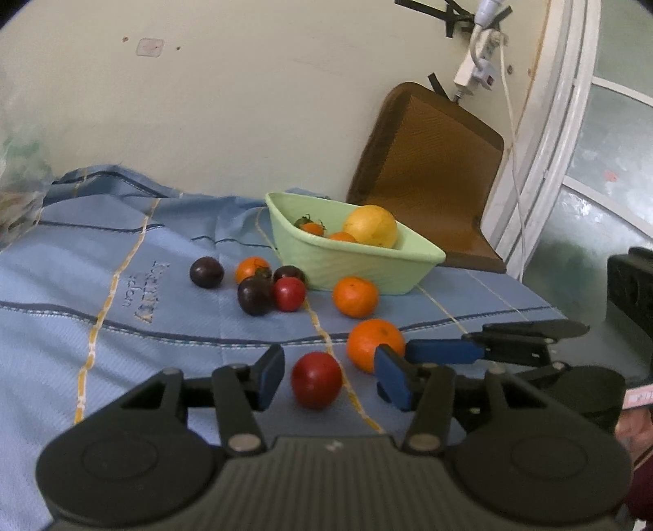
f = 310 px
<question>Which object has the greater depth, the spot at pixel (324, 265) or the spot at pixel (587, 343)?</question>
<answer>The spot at pixel (324, 265).</answer>
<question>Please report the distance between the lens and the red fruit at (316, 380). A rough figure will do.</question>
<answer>15 cm.</answer>
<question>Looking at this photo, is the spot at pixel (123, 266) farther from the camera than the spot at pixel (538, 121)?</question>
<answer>No.</answer>
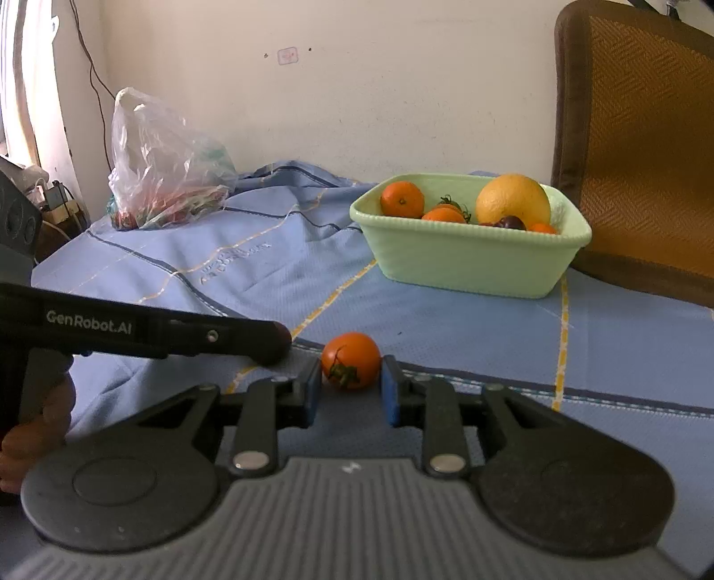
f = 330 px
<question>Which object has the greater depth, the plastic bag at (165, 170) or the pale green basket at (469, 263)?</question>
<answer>The plastic bag.</answer>
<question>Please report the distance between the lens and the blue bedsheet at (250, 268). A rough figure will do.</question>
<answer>29 cm.</answer>
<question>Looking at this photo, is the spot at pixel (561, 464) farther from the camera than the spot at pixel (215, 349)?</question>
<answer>No.</answer>
